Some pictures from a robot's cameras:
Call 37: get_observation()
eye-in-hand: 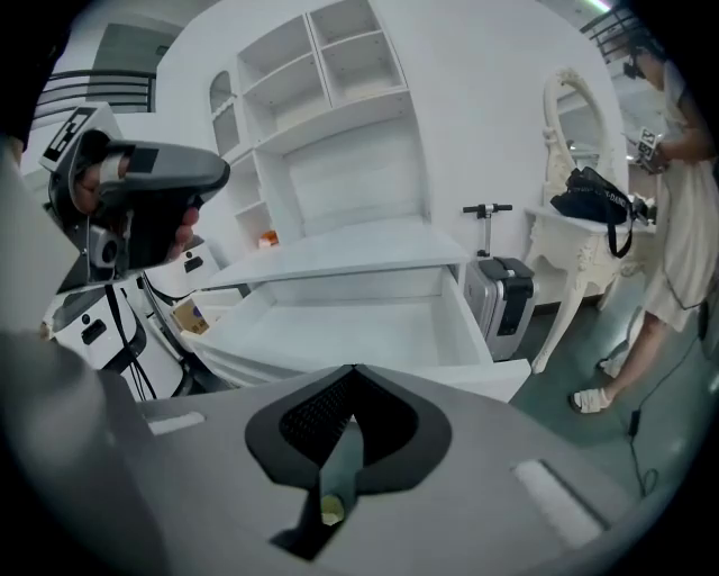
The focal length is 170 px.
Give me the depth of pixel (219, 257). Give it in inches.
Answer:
50.5 in.
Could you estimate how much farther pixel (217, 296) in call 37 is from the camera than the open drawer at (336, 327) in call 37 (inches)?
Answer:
3.7 in.
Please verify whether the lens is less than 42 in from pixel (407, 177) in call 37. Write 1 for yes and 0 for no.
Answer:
1
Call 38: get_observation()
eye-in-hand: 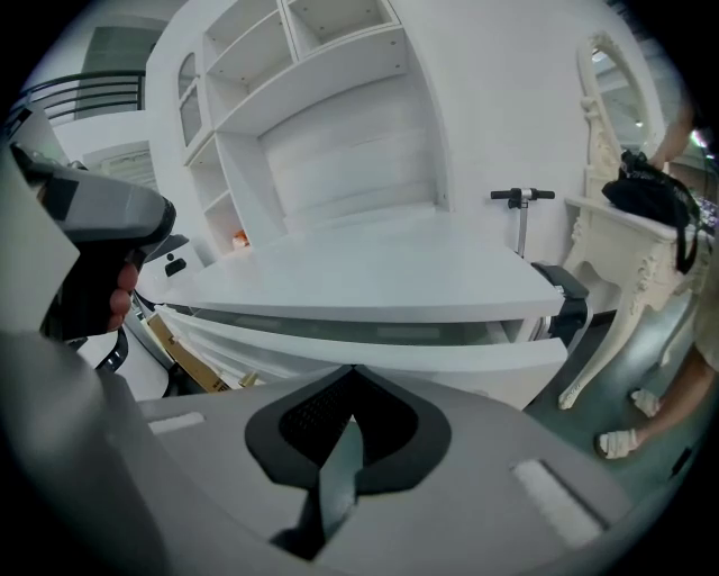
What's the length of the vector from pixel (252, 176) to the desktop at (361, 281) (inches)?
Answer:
30.0 in.
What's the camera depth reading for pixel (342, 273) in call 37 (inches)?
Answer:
17.5 in.
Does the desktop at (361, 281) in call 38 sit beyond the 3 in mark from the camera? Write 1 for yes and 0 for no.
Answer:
1
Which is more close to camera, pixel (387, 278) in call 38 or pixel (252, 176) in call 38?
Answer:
Pixel (387, 278) in call 38.
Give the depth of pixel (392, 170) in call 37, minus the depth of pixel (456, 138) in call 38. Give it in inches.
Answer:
12.3 in.
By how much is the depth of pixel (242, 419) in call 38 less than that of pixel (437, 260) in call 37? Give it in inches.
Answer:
10.2 in.
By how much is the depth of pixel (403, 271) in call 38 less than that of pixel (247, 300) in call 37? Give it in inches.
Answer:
11.6 in.
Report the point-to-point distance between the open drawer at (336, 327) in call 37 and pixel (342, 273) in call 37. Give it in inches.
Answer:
5.5 in.
